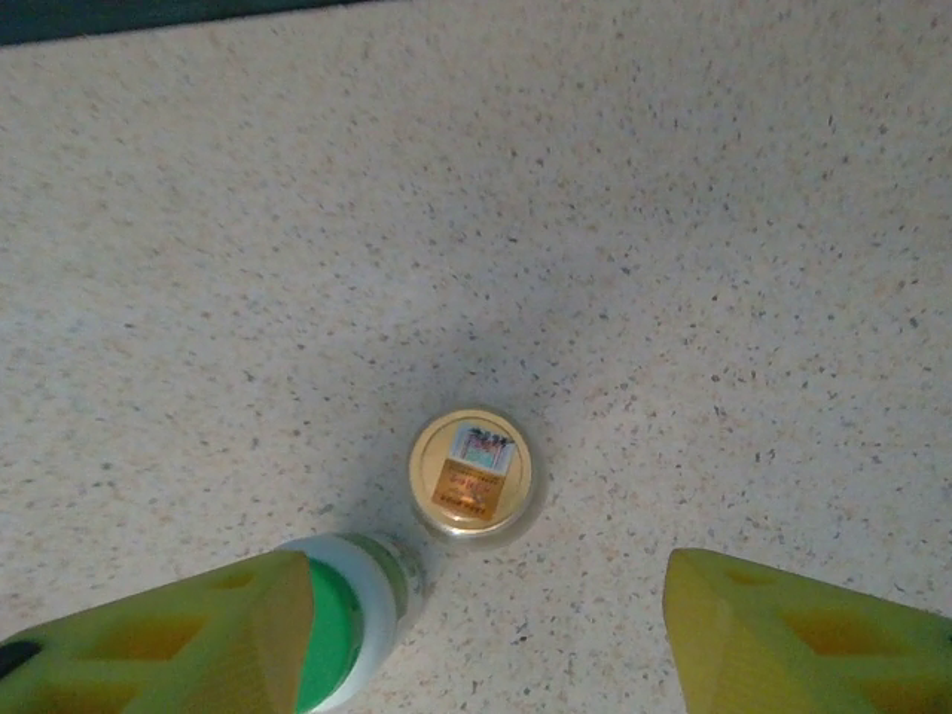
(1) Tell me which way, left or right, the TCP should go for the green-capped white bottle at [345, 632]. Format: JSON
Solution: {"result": "left"}
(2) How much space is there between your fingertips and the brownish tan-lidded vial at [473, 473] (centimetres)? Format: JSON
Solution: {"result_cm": 8}
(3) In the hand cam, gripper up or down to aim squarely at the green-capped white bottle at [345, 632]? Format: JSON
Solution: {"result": "down"}
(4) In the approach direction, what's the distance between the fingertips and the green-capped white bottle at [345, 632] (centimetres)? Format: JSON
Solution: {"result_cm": 4}
